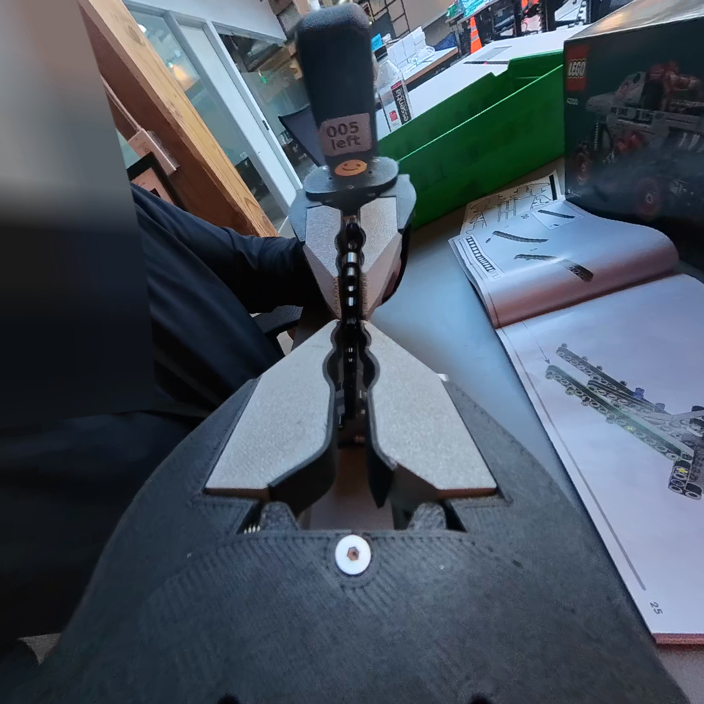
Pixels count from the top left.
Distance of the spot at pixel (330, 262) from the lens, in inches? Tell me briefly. The spot at pixel (330, 262) sits 7.0 in from the camera.
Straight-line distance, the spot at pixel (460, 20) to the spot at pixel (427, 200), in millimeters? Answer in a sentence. The direct distance between the spot at pixel (460, 20) and the spot at pixel (427, 200) works out to 5947 mm.
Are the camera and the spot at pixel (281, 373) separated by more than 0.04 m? Yes.
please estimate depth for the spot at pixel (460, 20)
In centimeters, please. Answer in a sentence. The z-distance from the camera to the spot at pixel (460, 20) is 414.1 cm.
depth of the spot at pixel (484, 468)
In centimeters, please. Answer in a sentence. The camera sees the spot at pixel (484, 468) at a depth of 6.9 cm.
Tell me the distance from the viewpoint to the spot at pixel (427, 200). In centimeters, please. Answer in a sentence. In camera coordinates, the spot at pixel (427, 200) has a depth of 43.1 cm.
